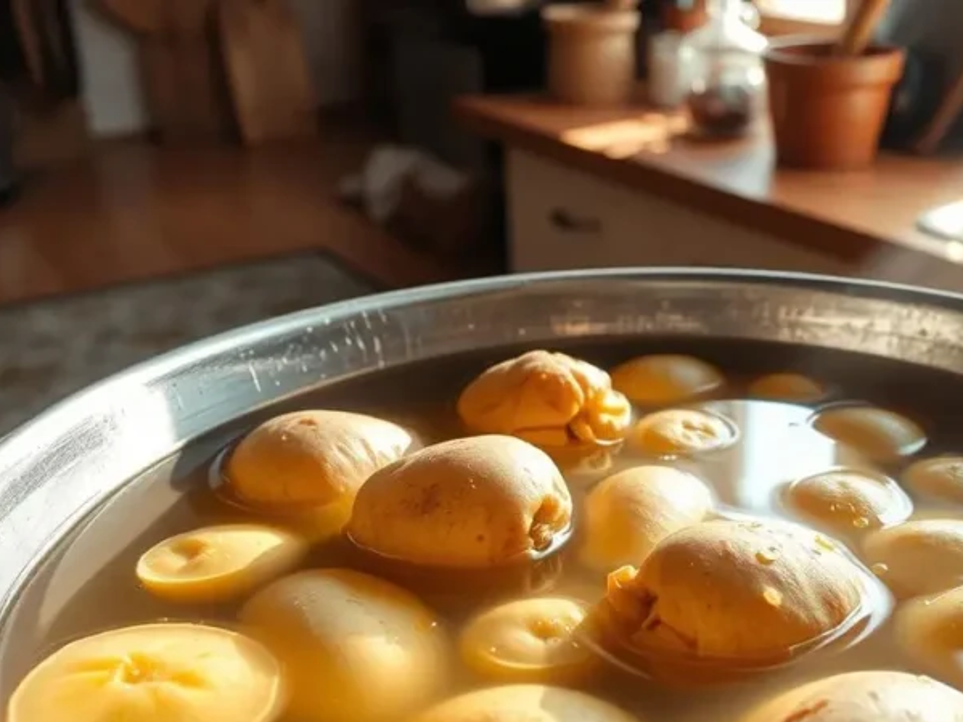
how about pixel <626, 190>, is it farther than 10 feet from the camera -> no
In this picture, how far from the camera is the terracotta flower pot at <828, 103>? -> 7.8 feet
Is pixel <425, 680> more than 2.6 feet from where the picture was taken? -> yes
